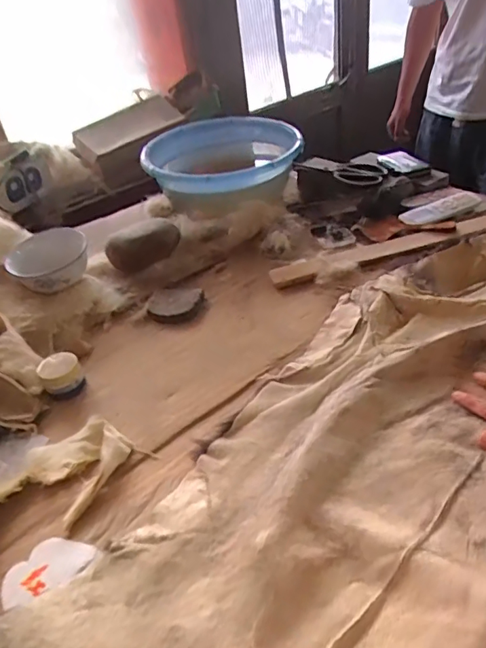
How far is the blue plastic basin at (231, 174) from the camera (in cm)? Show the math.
Endpoints: (146, 173), (302, 135)
Real size ≈ 34.3 cm
Apparent size = √((302 - 146)² + (173 - 135)²) = 161 px
Focal length ≈ 500 px
Distance from the camera = focal length · real size / apparent size = 500 · 34.3 / 161 = 106.5 cm
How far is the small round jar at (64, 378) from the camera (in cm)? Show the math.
Endpoints: (52, 354), (71, 397)
Real size ≈ 6.6 cm
Apparent size = √((71 - 52)² + (397 - 354)²) = 47 px
Distance from the camera = focal length · real size / apparent size = 500 · 6.6 / 47 = 70.2 cm
